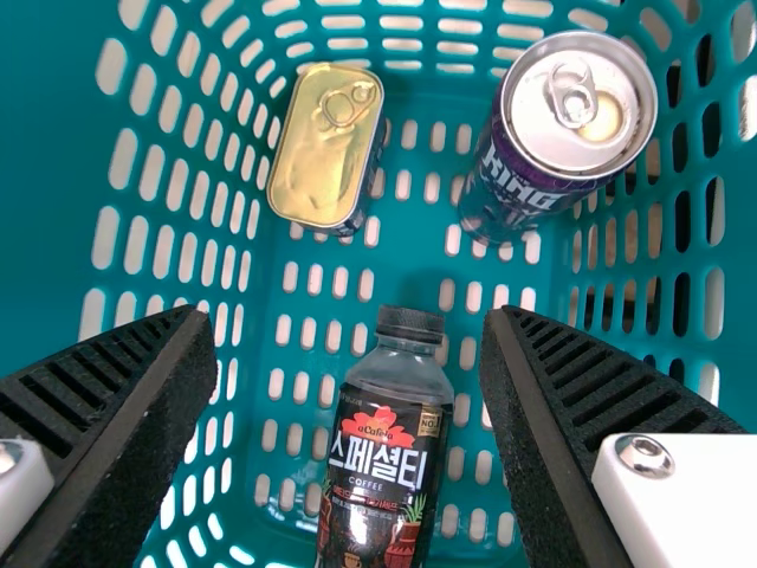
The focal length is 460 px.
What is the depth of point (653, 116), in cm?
16.1
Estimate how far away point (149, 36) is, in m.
0.202
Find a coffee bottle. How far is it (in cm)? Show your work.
Position in the image: (386, 462)
Opposite edges: (334, 433), (444, 452)
Size in pixels = √((444 − 334)² + (452 − 433)²) = 112 px
True size ≈ 6.0 cm
Distance = focal length × true size / size in pixels = 460 × 6.0 / 112 = 24.6 cm
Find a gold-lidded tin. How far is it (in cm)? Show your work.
Position in the image: (325, 144)
Opposite edges: (303, 224), (347, 65)
Size in pixels = √((347 − 303)² + (224 − 65)²) = 165 px
True size ≈ 10.5 cm
Distance = focal length × true size / size in pixels = 460 × 10.5 / 165 = 29.3 cm
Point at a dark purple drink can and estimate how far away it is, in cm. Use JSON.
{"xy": [574, 105], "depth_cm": 16.7}
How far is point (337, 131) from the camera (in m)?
0.281
